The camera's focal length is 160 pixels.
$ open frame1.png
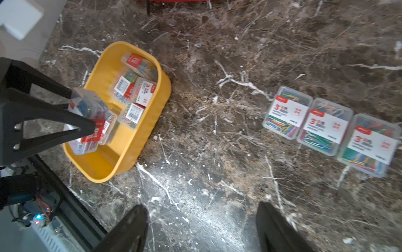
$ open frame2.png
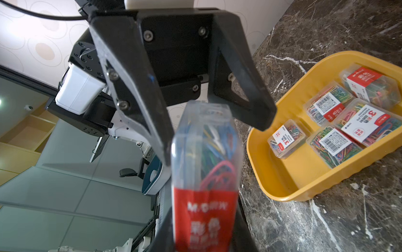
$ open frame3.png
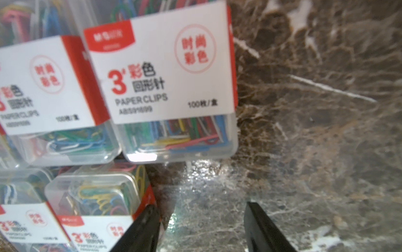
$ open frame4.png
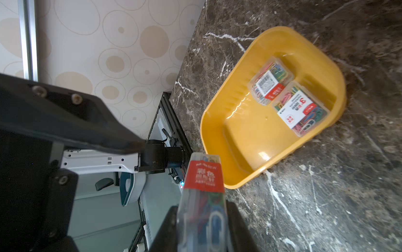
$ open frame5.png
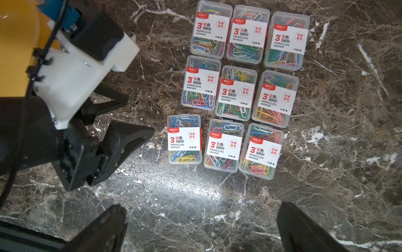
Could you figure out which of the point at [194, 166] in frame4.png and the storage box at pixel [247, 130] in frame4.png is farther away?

The storage box at pixel [247, 130] in frame4.png.

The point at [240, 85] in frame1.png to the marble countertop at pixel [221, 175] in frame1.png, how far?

~16.1 cm.

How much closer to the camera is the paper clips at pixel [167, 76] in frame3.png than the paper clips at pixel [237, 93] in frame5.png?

17.5 cm.

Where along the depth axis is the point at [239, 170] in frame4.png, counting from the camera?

~33.5 cm.

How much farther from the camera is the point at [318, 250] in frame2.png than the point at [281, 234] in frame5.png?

16.2 cm.

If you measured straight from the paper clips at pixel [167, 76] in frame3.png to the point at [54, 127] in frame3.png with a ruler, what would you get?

~5.8 cm.

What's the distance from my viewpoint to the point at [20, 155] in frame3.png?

~8.6 cm.

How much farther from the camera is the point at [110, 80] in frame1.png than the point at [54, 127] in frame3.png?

29.2 cm.

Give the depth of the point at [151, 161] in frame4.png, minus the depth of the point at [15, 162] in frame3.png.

35.7 cm.

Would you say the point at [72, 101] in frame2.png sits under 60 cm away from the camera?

Yes.

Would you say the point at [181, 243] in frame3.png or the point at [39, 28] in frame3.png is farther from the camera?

The point at [181, 243] in frame3.png.

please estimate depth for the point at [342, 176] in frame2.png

~23.6 cm.

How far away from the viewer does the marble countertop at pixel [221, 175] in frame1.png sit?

~29.8 cm.

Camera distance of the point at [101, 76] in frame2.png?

~22.6 cm.

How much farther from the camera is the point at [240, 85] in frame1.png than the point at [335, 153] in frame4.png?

8.4 cm.

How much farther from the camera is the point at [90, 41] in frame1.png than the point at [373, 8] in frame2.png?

14.0 cm.

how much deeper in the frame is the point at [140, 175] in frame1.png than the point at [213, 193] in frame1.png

~5.0 cm.

